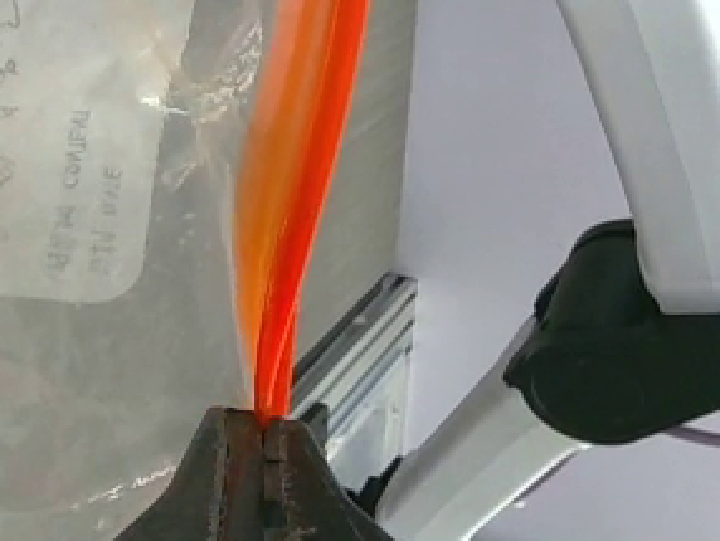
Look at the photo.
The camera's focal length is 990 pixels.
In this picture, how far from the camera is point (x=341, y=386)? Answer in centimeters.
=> 82.8 cm.
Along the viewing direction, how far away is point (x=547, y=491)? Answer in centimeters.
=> 99.0 cm.
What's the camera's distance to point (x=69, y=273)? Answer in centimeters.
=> 44.9 cm.
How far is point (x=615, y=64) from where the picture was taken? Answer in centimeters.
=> 36.0 cm.
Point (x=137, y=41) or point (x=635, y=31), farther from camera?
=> Point (x=137, y=41).
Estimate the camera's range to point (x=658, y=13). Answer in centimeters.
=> 34.3 cm.
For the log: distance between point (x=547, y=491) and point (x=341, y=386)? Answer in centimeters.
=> 28.6 cm.
